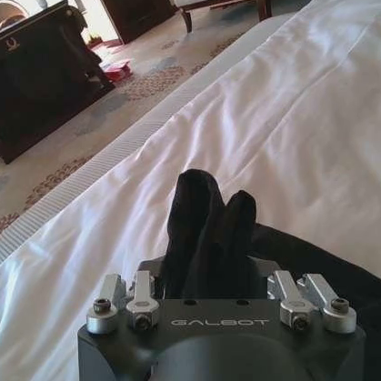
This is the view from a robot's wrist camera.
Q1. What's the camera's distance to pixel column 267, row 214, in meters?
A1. Close to 0.399 m.

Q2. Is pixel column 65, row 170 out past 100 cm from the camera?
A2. yes

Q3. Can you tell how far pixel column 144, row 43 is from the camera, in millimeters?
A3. Roughly 4276 mm from the viewpoint.

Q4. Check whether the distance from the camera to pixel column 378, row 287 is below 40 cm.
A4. yes

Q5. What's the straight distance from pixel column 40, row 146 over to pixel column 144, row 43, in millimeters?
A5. ~2129 mm

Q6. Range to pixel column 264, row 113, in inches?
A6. The depth is 21.9 in.

